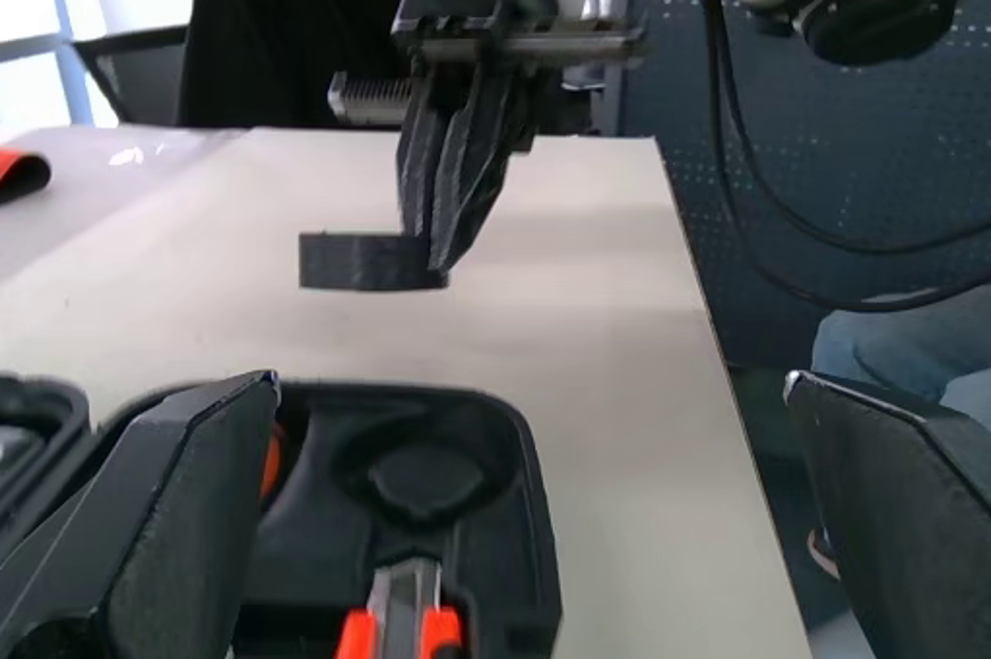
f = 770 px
Question: Tell me the width of the roll at pixel [369, 258] in the real world.
Answer: 1.9 cm

Question: In the real world, how long is the roll at pixel [369, 258]?
Answer: 4.5 cm

Question: Need depth of the roll at pixel [369, 258] from the camera.
Answer: 25.8 cm

